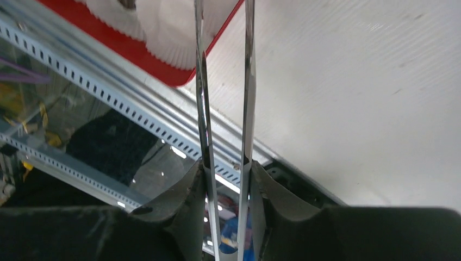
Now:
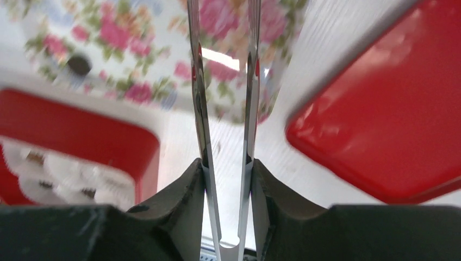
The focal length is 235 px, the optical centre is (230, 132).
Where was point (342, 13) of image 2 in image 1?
out of view
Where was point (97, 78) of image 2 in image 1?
out of view
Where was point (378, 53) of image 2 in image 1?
out of view
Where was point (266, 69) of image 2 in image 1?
out of view
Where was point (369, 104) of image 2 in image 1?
out of view
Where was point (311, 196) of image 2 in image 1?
[449, 85]
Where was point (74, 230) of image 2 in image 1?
on the gripper
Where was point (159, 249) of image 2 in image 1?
on the gripper
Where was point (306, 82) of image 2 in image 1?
out of view
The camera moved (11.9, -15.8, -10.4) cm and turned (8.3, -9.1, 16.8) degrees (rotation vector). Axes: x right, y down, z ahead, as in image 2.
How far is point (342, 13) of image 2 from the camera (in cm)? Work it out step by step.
In image 1: out of view, so can't triangulate
Depth by eye ≈ 15.7 cm
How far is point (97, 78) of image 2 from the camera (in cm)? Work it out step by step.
In image 1: out of view, so can't triangulate
Depth by eye ≈ 21.8 cm
